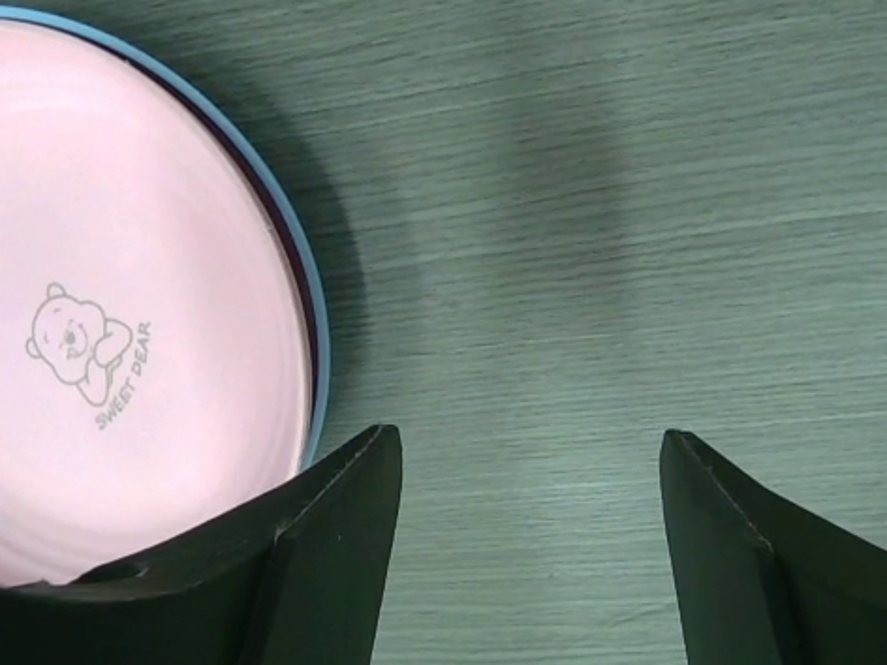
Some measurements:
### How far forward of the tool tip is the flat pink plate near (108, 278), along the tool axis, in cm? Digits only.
9.0

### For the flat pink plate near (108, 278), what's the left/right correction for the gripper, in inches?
left by 5.5

